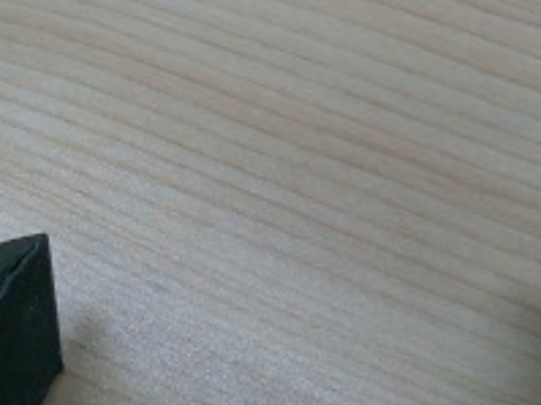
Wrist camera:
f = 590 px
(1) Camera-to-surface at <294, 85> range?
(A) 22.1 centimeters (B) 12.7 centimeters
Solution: B
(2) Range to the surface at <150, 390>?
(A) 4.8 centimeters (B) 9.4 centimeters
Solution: B
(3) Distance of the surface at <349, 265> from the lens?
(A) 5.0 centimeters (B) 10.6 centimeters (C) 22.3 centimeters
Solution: B
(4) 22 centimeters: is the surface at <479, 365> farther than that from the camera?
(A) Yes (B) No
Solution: B
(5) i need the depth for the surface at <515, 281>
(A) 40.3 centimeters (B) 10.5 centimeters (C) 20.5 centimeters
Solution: B
